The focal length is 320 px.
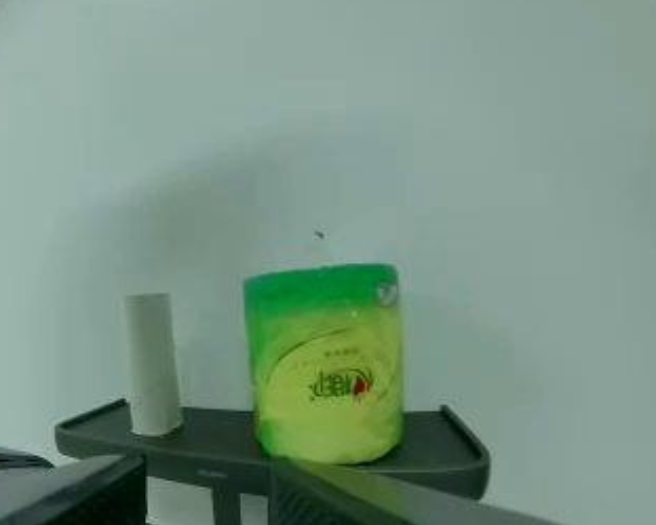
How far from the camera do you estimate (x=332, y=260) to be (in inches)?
9.68

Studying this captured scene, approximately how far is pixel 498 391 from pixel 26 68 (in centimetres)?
70.5

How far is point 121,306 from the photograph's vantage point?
25.4 cm

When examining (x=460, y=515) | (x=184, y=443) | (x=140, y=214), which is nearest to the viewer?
(x=460, y=515)

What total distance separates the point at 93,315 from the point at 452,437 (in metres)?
0.324

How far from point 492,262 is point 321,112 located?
0.569 ft

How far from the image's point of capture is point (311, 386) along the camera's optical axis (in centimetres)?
14.9

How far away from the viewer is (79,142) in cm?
28.7

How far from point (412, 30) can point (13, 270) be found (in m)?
0.514

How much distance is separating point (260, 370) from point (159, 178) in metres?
0.215

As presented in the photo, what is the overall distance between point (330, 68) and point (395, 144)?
0.092 metres

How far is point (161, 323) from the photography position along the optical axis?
19.1 cm

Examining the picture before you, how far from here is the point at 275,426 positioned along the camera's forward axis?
156 mm

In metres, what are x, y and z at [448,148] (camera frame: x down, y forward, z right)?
(-0.086, 0.251, 0.094)

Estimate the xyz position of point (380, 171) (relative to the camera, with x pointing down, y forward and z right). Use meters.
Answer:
(-0.068, 0.253, 0.042)

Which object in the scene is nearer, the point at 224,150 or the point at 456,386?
the point at 456,386

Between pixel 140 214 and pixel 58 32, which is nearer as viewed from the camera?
pixel 140 214

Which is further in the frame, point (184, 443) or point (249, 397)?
point (249, 397)

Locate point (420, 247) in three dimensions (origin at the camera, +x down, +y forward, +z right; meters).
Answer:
(-0.011, 0.241, 0.067)

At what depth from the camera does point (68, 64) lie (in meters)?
0.307

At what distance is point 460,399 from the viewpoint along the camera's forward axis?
22.3 cm

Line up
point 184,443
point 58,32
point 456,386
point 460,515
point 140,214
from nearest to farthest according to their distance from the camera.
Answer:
point 460,515, point 184,443, point 456,386, point 140,214, point 58,32

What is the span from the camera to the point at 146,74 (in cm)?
29.2
